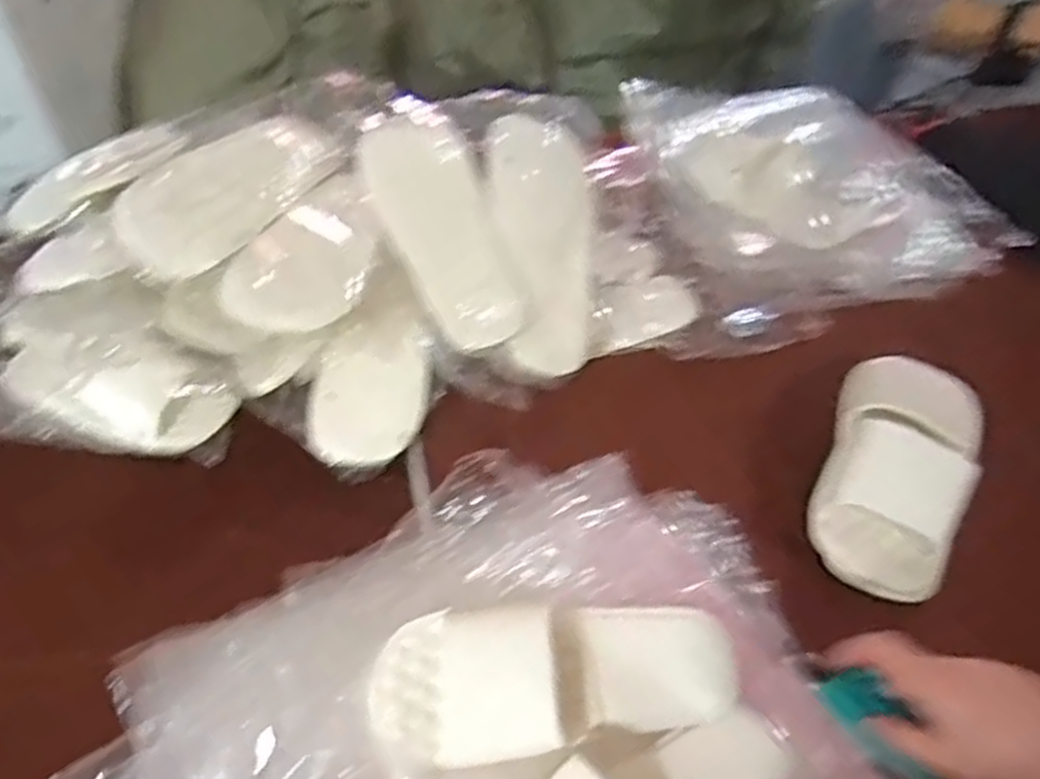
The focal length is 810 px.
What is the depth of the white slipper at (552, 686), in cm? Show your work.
Opposite edges: (366, 700), (736, 660)
Actual size across the line of sight ≈ 25.7 cm
Apparent size = sqrt((736 - 366)^2 + (700 - 660)^2) = 372 px
Depth = focal length * actual size / apparent size = 810 * 25.7 / 372 = 56.0 cm
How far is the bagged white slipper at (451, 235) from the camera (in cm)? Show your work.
Opposite edges: (395, 119), (486, 350)
Actual size across the line of sight ≈ 22.7 cm
Apparent size = sqrt((486 - 395)^2 + (350 - 119)^2) = 248 px
Depth = focal length * actual size / apparent size = 810 * 22.7 / 248 = 74.1 cm
